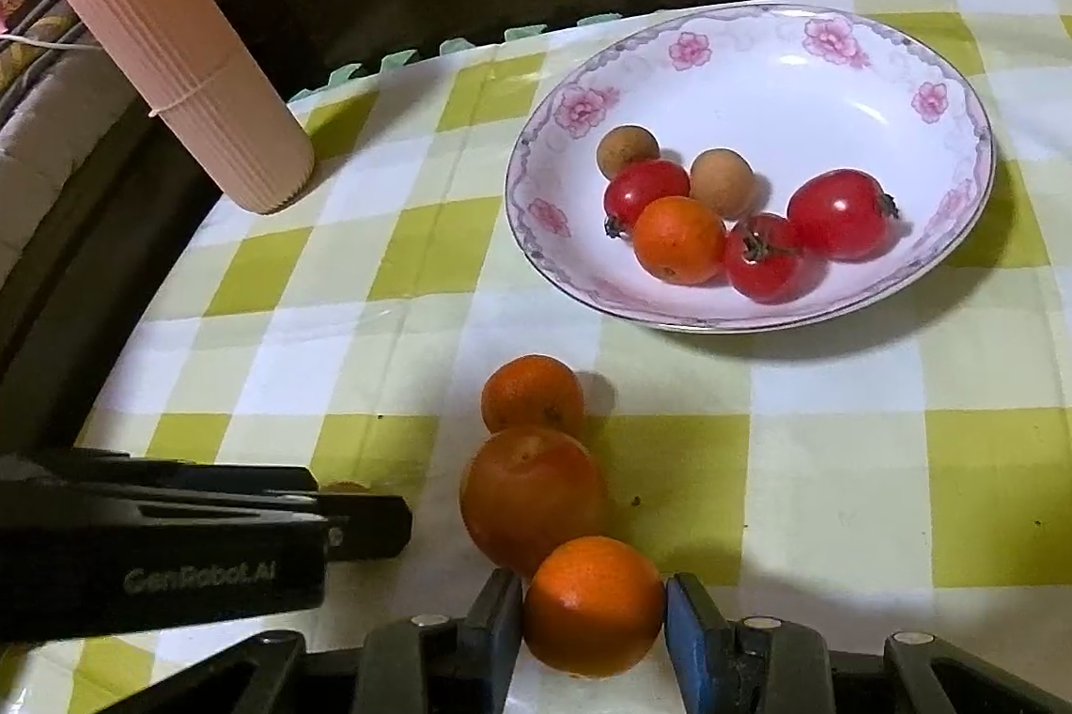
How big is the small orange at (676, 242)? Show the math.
Physical size ≈ 2.9 cm
Edges: (674, 284), (680, 196)
Size in pixels = sqrt((680 - 674)^2 + (284 - 196)^2) = 88 px
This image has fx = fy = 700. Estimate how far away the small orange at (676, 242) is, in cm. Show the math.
Distance from the camera = focal length * physical size / size in pixels = 700 * 2.9 / 88 = 23.1 cm
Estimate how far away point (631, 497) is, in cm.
22.0
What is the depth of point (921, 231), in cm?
21.1
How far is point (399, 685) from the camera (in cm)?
7.8
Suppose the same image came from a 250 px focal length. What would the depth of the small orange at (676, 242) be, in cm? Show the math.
Distance from the camera = focal length * physical size / size in pixels = 250 * 2.9 / 88 = 8.2 cm
